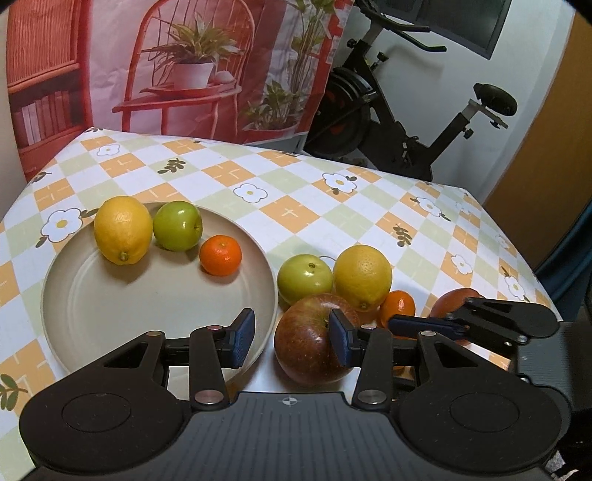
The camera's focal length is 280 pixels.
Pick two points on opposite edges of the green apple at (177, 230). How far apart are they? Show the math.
Physical span ≈ 4.6 cm
Edge pixels: (177, 200), (177, 252)
Span in the image = 252 - 200 = 52 px
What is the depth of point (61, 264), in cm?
17.5
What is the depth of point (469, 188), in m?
1.262
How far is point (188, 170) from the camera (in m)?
0.351
